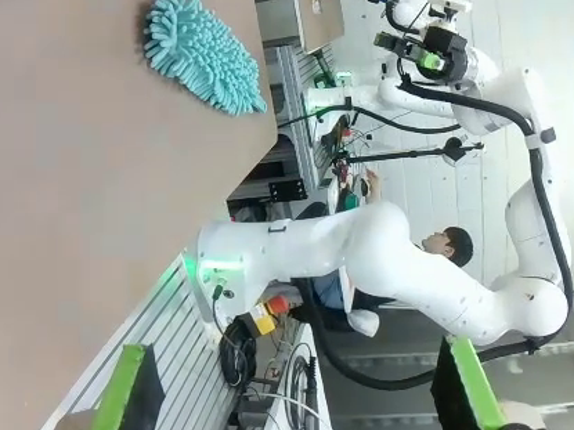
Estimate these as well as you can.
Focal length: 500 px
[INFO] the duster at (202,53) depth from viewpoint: 62.2 cm
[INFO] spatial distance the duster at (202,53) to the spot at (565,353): 383.2 cm
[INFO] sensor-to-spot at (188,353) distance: 89.1 cm
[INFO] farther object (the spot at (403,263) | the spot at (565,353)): the spot at (565,353)
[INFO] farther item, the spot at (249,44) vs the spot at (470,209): the spot at (470,209)
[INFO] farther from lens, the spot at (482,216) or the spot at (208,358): the spot at (482,216)
